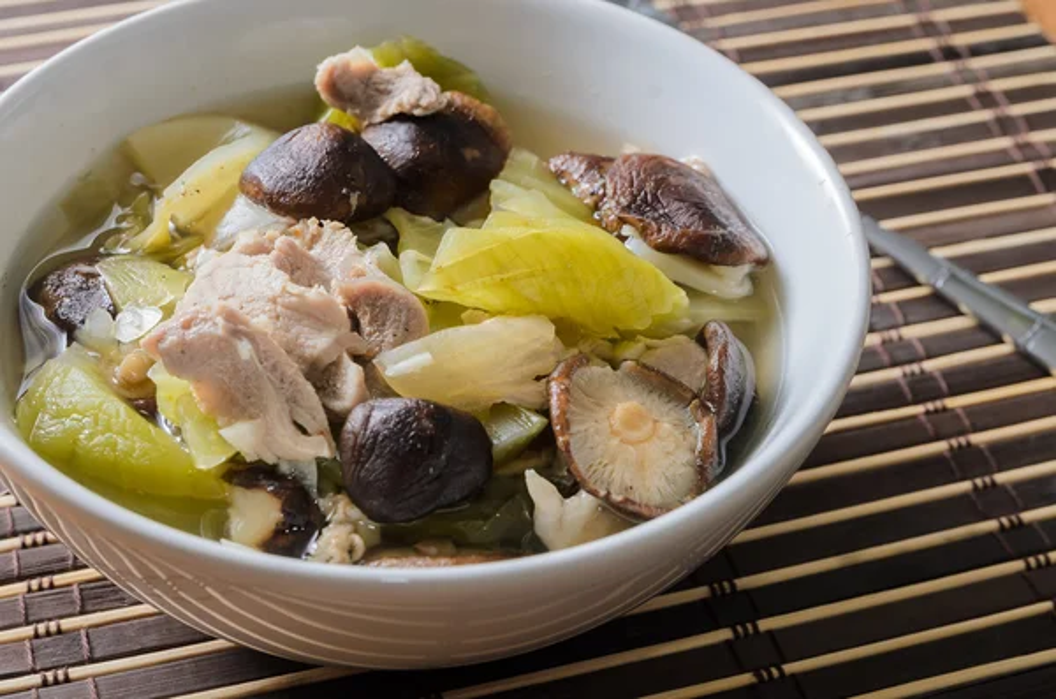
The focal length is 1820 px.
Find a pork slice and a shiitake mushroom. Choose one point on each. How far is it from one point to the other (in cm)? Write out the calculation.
Pork slice: pixel (243, 384), depth ≈ 32.1 cm
Shiitake mushroom: pixel (630, 435), depth ≈ 33.3 cm
Gap in the image plane ≈ 7.0 cm
Depth gap = 33.3 - 32.1 = 1.2 cm
Distance = √(gap in the image plane² + depth gap²) = √(7.0² + 1.2²) = 7.1 cm
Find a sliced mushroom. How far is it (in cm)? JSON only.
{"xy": [664, 206], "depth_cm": 36.4}
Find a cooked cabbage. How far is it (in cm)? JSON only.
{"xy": [551, 272], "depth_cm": 34.2}
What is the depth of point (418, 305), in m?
0.339
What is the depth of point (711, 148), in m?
0.389
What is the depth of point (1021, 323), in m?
0.407
